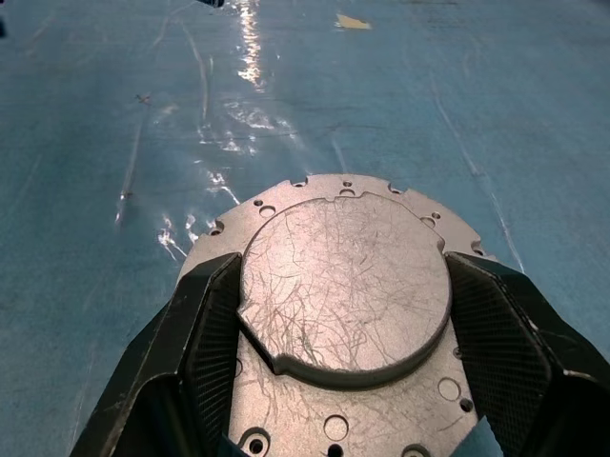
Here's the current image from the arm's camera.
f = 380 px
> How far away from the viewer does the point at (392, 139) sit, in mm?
183 mm.
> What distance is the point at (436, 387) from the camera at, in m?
0.080 m.
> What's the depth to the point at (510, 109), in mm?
204 mm.
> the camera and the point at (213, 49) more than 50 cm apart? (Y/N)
N.
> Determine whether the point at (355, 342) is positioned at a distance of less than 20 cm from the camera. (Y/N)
Y.
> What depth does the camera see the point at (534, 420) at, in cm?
6.3 cm.
